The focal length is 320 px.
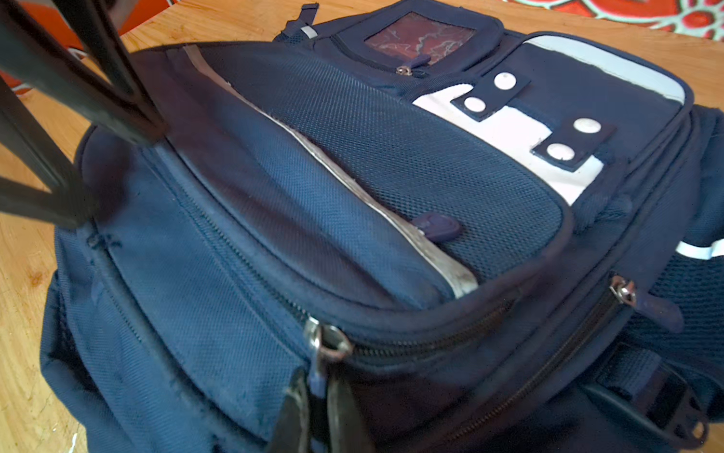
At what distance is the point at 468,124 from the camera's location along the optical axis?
0.23m

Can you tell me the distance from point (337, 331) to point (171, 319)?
2.48 inches

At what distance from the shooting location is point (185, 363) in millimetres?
106

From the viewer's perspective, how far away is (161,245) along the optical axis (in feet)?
0.39

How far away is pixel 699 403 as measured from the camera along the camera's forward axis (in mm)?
176

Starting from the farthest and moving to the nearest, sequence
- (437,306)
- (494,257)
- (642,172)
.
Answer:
(642,172) → (494,257) → (437,306)

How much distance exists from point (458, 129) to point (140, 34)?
585mm

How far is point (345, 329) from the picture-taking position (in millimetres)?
98

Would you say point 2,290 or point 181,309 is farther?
point 2,290

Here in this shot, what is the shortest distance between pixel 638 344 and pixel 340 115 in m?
0.18

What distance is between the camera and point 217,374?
10.3 cm

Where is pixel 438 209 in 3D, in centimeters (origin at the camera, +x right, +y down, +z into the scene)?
(3.3, -0.8, 14.8)

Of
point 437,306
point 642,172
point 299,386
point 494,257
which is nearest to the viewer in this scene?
point 299,386

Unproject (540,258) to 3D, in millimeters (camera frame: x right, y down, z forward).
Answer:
(70, 11, 141)

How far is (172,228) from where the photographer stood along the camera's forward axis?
122mm

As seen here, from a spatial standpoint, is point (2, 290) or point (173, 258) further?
point (2, 290)

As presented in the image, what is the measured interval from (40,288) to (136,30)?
1.507ft

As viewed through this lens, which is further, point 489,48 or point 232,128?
point 489,48

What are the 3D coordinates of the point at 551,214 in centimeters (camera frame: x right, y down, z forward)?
(8.3, -0.6, 15.8)

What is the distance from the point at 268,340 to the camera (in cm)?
10.5

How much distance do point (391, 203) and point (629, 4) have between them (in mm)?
466

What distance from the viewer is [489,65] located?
0.27m

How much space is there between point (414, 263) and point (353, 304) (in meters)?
0.03
